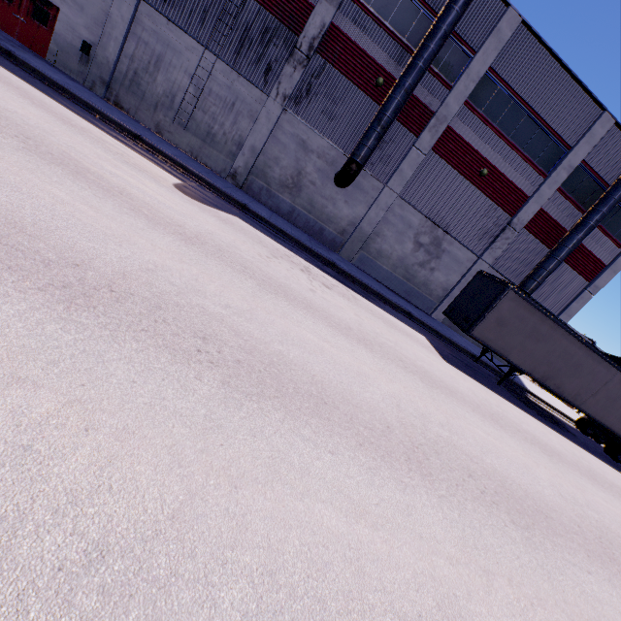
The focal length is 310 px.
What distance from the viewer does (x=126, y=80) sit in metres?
16.0

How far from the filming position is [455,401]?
8633 mm

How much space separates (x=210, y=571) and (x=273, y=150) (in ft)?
62.3

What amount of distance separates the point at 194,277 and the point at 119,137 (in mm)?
10113

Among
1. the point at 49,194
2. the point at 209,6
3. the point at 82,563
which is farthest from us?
the point at 209,6

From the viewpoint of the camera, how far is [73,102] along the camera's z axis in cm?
1209

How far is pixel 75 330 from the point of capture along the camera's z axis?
2988 mm

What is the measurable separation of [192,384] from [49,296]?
169 centimetres

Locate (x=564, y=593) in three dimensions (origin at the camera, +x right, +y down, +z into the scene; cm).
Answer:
(334, 373, 409)

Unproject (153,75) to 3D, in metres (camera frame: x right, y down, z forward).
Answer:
(-8.07, -12.12, 16.00)

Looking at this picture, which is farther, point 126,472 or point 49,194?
point 49,194

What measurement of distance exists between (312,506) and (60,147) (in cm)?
895

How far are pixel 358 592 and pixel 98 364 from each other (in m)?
2.92

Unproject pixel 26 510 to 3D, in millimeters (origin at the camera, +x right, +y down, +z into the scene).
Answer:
(-1594, 1126, 1744)

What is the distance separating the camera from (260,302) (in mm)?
6316

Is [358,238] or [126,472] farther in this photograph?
[358,238]

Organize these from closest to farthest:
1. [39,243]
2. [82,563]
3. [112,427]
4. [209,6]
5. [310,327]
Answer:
1. [82,563]
2. [112,427]
3. [39,243]
4. [310,327]
5. [209,6]

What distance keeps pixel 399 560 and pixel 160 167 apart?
1320cm

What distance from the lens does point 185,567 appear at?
1.96 m

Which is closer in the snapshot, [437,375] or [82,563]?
[82,563]

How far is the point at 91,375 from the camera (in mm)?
2691

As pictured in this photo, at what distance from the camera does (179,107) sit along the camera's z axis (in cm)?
1634

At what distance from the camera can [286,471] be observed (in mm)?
3070
